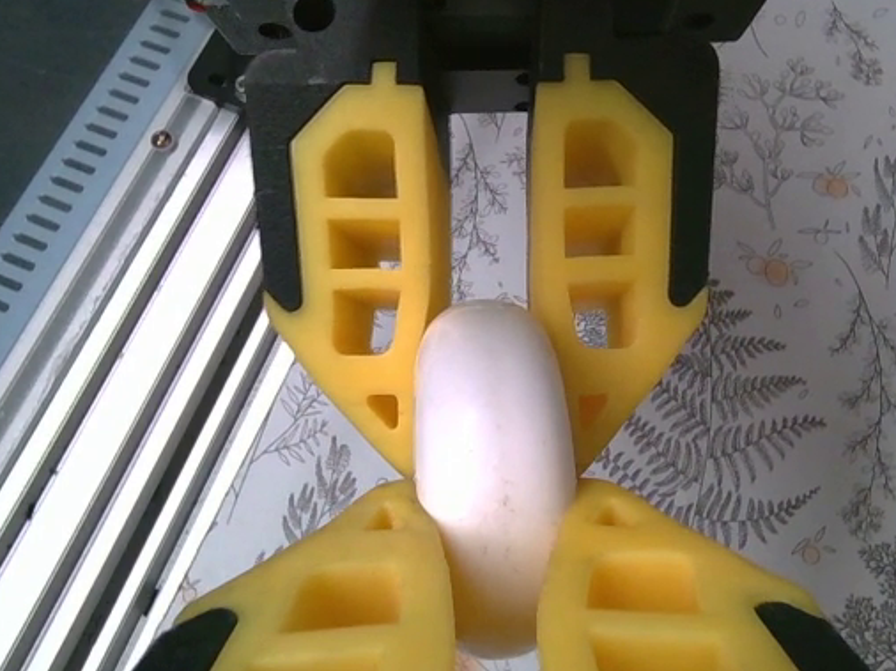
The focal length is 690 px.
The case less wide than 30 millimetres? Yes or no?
Yes.
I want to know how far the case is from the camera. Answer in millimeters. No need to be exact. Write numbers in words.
Eighty-three millimetres.
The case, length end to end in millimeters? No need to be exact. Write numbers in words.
Forty-four millimetres.
